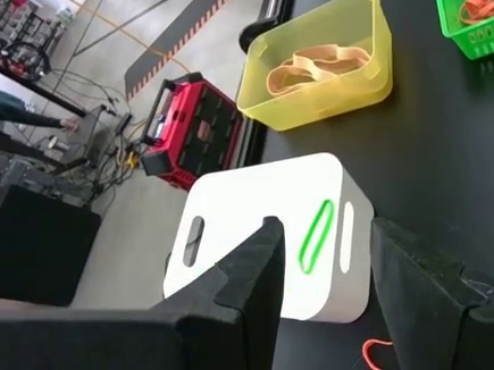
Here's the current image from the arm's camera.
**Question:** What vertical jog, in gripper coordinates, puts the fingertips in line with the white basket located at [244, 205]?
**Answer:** 5.2 inches down

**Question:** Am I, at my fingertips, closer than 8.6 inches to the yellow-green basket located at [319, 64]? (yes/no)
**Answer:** no

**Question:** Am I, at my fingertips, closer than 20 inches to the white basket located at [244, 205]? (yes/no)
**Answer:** yes

